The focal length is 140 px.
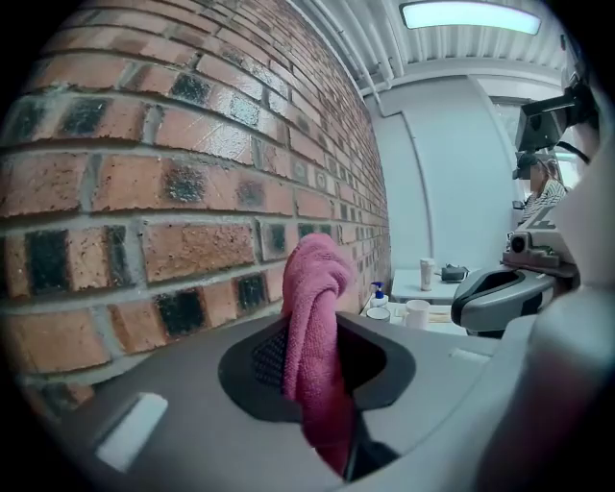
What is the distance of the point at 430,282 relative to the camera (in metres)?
0.66

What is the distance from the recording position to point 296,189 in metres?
0.23

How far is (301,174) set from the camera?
242mm

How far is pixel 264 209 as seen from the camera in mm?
181

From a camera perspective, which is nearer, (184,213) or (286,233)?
(184,213)

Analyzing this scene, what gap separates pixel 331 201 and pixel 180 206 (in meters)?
0.29

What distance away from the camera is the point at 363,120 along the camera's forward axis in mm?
828

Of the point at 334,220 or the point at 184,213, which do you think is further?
the point at 334,220

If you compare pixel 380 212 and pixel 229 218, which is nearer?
pixel 229 218

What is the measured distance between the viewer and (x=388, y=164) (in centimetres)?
115.1

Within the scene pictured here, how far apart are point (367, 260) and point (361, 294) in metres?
0.14

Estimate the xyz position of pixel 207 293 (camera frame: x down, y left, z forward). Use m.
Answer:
(0.049, 0.099, 0.121)

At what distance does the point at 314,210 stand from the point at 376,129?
1561 millimetres

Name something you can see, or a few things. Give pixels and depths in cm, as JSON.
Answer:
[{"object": "cloth", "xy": [311, 316], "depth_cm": 8.5}]

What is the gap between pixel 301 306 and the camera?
0.289 feet

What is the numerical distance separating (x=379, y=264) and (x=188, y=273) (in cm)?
85.1

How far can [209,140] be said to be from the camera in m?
0.12

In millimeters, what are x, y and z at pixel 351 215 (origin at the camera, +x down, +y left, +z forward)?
(-87, -132, 433)
